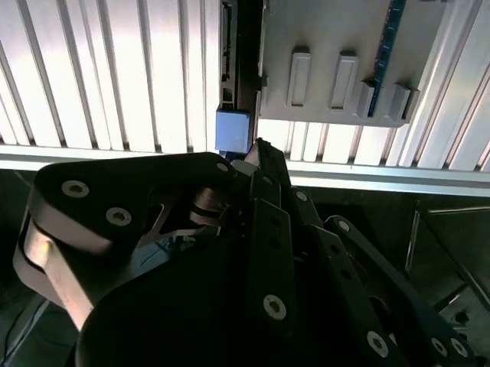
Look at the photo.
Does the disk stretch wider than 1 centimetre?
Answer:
Yes
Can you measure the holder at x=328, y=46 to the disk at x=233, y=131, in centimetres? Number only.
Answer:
17.2
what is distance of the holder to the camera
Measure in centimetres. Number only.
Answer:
29.4
